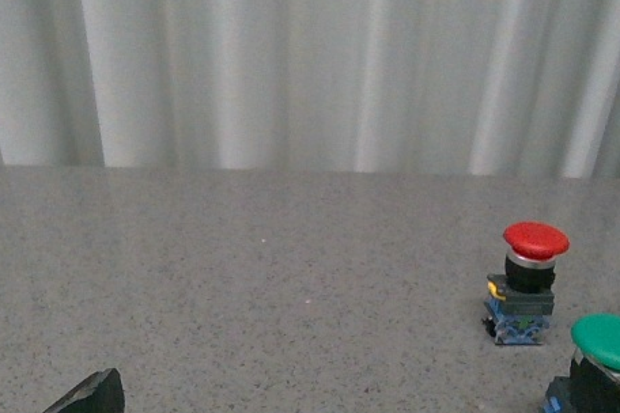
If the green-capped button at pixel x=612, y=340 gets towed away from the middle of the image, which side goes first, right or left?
right
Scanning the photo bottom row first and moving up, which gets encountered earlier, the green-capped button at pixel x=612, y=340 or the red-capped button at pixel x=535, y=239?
the green-capped button
